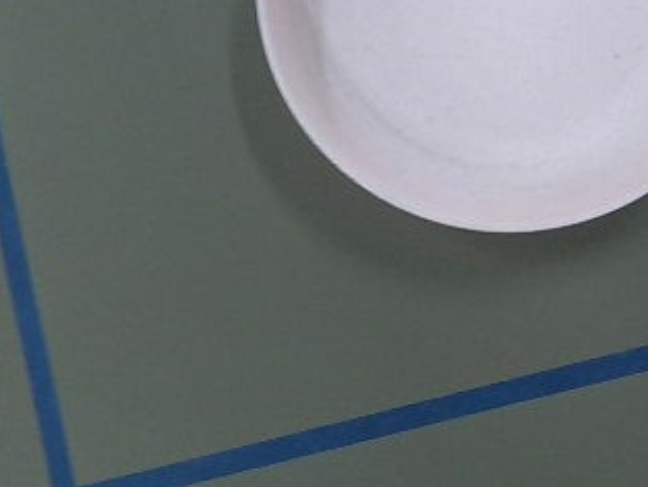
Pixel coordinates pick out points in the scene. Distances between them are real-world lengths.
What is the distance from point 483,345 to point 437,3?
14.4 cm

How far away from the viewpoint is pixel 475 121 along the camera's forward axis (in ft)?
1.286

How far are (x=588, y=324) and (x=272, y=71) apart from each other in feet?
0.561

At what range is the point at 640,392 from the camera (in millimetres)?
392

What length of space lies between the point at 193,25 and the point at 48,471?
0.200 meters

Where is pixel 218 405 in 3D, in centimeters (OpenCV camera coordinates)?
(-4.4, 6.8, 41.6)

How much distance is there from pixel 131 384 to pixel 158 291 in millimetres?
41

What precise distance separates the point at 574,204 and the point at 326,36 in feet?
0.406

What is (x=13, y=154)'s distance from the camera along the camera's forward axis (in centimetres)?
42.8

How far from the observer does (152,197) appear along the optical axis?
0.420m

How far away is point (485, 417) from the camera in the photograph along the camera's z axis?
40.1cm

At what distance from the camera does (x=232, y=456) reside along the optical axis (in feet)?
1.364

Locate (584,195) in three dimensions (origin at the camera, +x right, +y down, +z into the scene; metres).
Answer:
(0.104, -0.019, 0.378)

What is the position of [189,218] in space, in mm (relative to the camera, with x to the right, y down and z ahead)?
(-57, -11, 417)

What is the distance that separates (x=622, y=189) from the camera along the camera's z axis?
1.231ft

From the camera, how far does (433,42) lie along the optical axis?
0.396 m

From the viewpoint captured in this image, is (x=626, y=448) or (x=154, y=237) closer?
(x=626, y=448)

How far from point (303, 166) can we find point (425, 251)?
0.208 feet

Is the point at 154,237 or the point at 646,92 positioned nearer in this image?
the point at 646,92

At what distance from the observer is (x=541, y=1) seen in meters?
0.391
